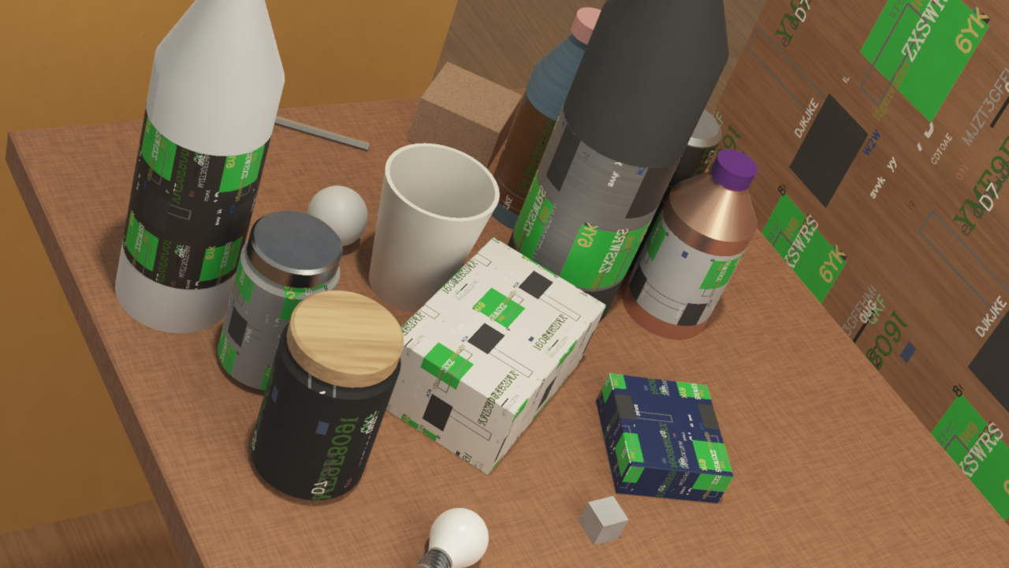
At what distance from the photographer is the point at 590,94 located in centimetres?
96.6

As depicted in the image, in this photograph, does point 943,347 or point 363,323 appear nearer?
point 363,323

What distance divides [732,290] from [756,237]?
0.266ft

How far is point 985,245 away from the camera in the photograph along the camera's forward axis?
1220mm

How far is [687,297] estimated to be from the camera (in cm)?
107.9

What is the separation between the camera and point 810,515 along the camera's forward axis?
1016 mm

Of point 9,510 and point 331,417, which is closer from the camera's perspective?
point 331,417

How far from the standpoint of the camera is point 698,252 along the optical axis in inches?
41.43

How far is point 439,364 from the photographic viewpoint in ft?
3.04

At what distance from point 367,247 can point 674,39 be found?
28.7cm

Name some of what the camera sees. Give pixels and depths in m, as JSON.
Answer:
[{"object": "cup", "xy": [421, 236], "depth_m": 0.988}]

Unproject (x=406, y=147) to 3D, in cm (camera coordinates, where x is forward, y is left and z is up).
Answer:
(101.8, 6.7, 9.4)

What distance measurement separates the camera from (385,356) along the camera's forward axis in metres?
0.84

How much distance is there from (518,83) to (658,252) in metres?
1.96

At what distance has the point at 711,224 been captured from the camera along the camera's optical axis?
1.04 m

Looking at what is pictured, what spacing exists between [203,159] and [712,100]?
2.40 meters

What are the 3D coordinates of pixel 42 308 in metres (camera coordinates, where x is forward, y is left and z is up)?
(1.636, 0.507, -0.027)

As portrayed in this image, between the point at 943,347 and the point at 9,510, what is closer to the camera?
the point at 943,347
